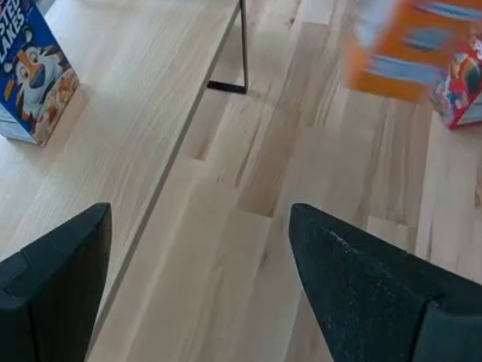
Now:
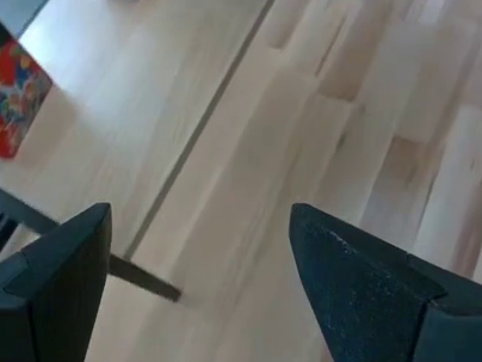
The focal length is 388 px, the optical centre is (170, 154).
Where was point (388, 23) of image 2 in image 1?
[298, 130]
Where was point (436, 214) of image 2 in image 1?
hidden
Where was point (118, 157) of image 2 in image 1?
hidden
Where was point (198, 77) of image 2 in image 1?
hidden
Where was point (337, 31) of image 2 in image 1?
[252, 139]
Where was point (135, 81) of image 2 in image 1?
hidden
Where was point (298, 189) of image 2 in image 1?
[226, 315]
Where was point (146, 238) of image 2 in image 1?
out of view
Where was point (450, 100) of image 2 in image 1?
[359, 211]
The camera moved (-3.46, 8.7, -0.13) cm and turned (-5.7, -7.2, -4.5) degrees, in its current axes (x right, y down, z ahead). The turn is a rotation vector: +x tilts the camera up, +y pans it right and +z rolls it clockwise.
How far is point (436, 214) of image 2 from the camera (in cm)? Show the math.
In image 1: hidden, so can't triangulate
Estimated depth ≈ 32.8 cm
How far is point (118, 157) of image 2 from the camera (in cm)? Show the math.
In image 1: hidden, so can't triangulate
Estimated depth ≈ 26.3 cm
